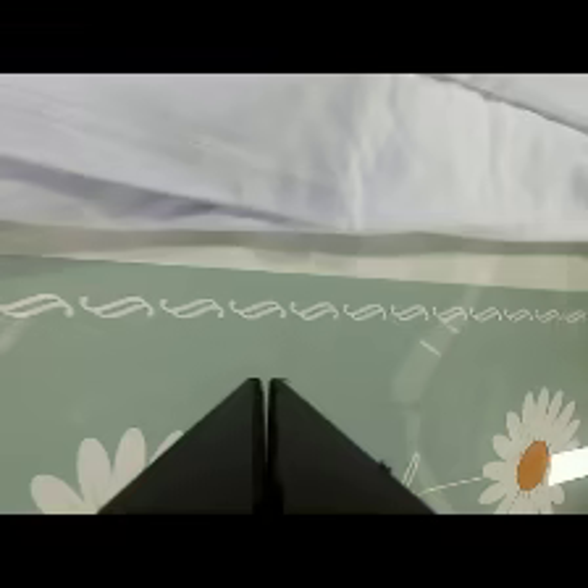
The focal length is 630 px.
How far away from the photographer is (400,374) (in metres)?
0.365

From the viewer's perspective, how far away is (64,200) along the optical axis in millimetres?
244

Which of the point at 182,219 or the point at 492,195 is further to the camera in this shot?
the point at 492,195

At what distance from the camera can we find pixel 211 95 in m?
0.271

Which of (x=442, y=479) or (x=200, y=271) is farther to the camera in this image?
(x=442, y=479)

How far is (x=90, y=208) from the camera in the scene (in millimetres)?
250

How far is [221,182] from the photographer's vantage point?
0.921 feet

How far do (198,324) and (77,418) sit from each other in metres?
0.066

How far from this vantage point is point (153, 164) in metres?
0.262

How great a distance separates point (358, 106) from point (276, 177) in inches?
2.39

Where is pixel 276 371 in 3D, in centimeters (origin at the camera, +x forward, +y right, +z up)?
(31.5, 0.1, -3.4)

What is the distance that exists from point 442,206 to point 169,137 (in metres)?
0.173

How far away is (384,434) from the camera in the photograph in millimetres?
365

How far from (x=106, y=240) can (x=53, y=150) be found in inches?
1.55

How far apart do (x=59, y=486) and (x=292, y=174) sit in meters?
0.173

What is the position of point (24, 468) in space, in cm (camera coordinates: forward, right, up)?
(25.0, -9.9, -6.5)

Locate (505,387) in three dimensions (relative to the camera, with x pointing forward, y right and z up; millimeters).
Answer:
(426, 156, -56)

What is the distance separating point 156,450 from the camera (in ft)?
0.926

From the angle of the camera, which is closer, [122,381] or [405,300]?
[122,381]

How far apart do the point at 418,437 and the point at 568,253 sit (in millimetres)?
178

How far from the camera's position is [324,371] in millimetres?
332
